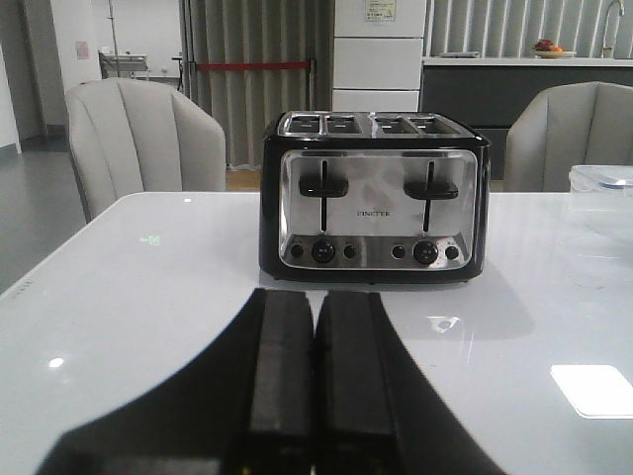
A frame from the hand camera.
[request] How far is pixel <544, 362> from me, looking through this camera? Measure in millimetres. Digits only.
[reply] 436
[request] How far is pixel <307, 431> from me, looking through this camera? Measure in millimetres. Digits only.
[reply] 73
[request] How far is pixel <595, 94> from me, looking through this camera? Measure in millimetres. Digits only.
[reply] 1627
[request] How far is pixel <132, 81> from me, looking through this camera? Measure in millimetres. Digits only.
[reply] 1542
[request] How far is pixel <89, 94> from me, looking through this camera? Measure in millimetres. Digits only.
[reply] 1404
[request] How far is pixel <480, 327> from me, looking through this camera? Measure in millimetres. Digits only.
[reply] 491
